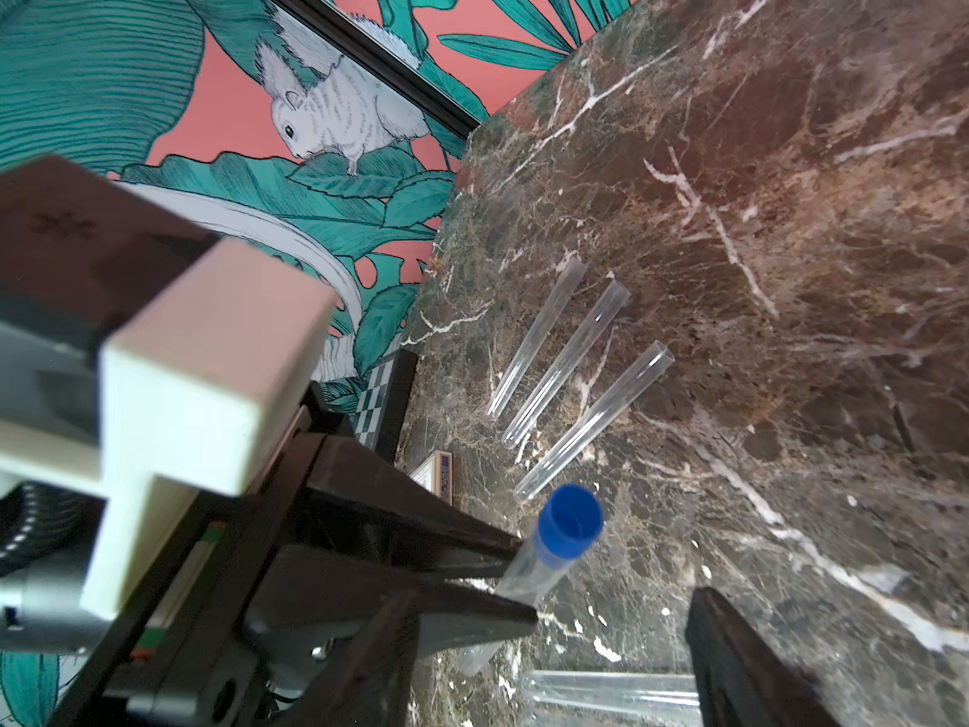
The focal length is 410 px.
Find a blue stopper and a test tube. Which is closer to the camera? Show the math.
Blue stopper: pixel (570, 523), depth ~ 10.4 cm
Test tube: pixel (615, 296), depth ~ 27.4 cm
Depths: 10.4 < 27.4
Closer to the camera: blue stopper
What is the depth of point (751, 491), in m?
0.181
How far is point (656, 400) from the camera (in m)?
0.233
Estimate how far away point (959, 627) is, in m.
0.124
